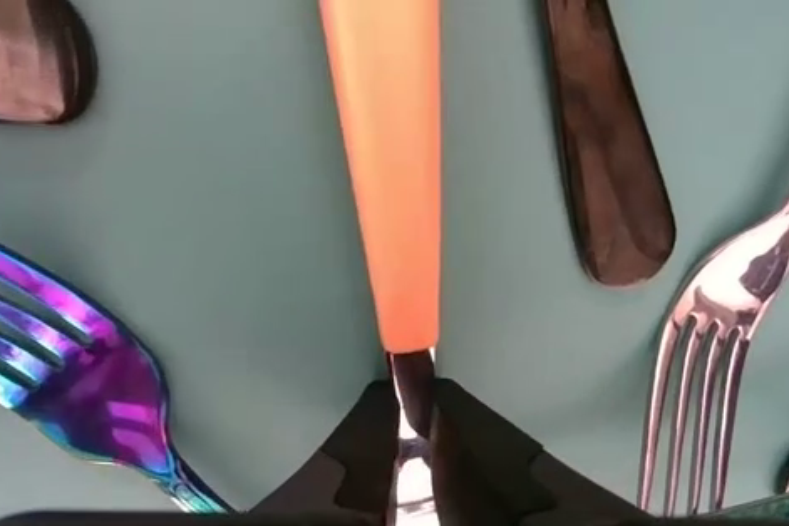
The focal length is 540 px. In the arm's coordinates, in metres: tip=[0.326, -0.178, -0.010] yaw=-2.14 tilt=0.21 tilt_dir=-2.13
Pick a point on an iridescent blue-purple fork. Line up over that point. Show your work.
Iridescent blue-purple fork: pixel (20, 342)
Going straight down, the gripper lands at: (408, 402)
Offset right in the image ≈ -0.066 m
Offset up in the image ≈ 0.020 m
Image right, in the arm's axes = (cos(yaw), sin(yaw)) = (cos(-2.14), sin(-2.14)) = (-0.539, -0.842)
Image up, in the arm's axes = (-sin(yaw), cos(yaw)) = (0.842, -0.539)
Move = offset right · image right + offset up · image up = -0.066 · (-0.539, -0.842) + 0.020 · (0.842, -0.539) = (0.052, 0.045) m
New position = tip + move = (0.326, -0.178) + (0.052, 0.045) = (0.378, -0.133) m
Length of the move = √(0.052² + 0.045²) = 0.069 m
Already lined up (within 0.02 m)? 0.069 ≥ 0.02, so no
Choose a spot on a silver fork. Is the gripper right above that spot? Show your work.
Silver fork: pixel (712, 362)
Going straight down, the gripper lands at: (408, 402)
Offset right in the image ≈ 0.064 m
Offset up in the image ≈ 0.005 m
Image right, in the arm's axes = (cos(yaw), sin(yaw)) = (cos(-2.14), sin(-2.14)) = (-0.539, -0.842)
Image up, in the arm's axes = (-sin(yaw), cos(yaw)) = (0.842, -0.539)
Move = offset right · image right + offset up · image up = 0.064 · (-0.539, -0.842) + 0.005 · (0.842, -0.539) = (-0.030, -0.057) m
New position = tip + move = (0.326, -0.178) + (-0.030, -0.057) = (0.296, -0.235) m
Length of the move = √((-0.030)² + (-0.057)²) = 0.064 m
Lined up (within 0.02 m)? 0.064 ≥ 0.02, so no
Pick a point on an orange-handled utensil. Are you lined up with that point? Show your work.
Orange-handled utensil: pixel (381, 185)
Going straight down, the gripper lands at: (408, 402)
Offset right in the image ≈ -0.010 m
Offset up in the image ≈ 0.046 m
Image right, in the arm's axes = (cos(yaw), sin(yaw)) = (cos(-2.14), sin(-2.14)) = (-0.539, -0.842)
Image up, in the arm's axes = (-sin(yaw), cos(yaw)) = (0.842, -0.539)
Move = offset right · image right + offset up · image up = -0.010 · (-0.539, -0.842) + 0.046 · (0.842, -0.539) = (0.044, -0.016) m
New position = tip + move = (0.326, -0.178) + (0.044, -0.016) = (0.370, -0.194) m
Length of the move = √(0.044² + (-0.016)²) = 0.047 m
Lined up (within 0.02 m)? 0.047 ≥ 0.02, so no
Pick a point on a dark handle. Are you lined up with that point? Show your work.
Dark handle: pixel (605, 151)
Going straight down, the gripper lands at: (408, 402)
Offset right in the image ≈ 0.032 m
Offset up in the image ≈ 0.049 m
Image right, in the arm's axes = (cos(yaw), sin(yaw)) = (cos(-2.14), sin(-2.14)) = (-0.539, -0.842)
Image up, in the arm's axes = (-sin(yaw), cos(yaw)) = (0.842, -0.539)
Move = offset right · image right + offset up · image up = 0.032 · (-0.539, -0.842) + 0.049 · (0.842, -0.539) = (0.024, -0.053) m
New position = tip + move = (0.326, -0.178) + (0.024, -0.053) = (0.350, -0.231) m
Length of the move = √(0.024² + (-0.053)²) = 0.058 m
Lined up (within 0.02 m)? 0.058 ≥ 0.02, so no
